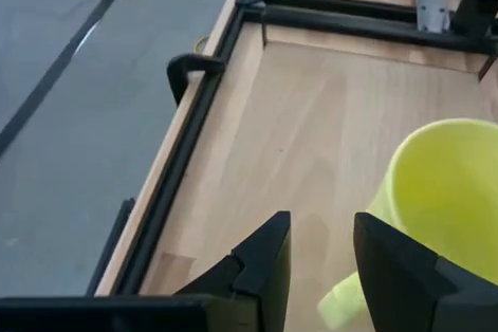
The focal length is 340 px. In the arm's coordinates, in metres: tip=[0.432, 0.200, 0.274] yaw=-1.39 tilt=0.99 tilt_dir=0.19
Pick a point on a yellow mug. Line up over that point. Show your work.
Yellow mug: pixel (481, 195)
Going straight down, the gripper lands at: (313, 312)
Gap right in the image ≈ 0.080 m
Gap up in the image ≈ 0.035 m
Image right, in the arm's axes = (cos(yaw), sin(yaw)) = (cos(-1.39), sin(-1.39)) = (0.180, -0.984)
Image up, in the arm's axes = (-sin(yaw), cos(yaw)) = (0.984, 0.180)
Move = gap right × image right + gap up × image up = 0.080 × (0.180, -0.984) + 0.035 × (0.984, 0.180) = (0.049, -0.072) m
Goal = tip + move = (0.432, 0.200) + (0.049, -0.072) = (0.481, 0.128) m
Distance to move = √(0.049² + (-0.072)²) = 0.087 m
Already lined up (within 0.02 m)? 0.087 ≥ 0.02, so no
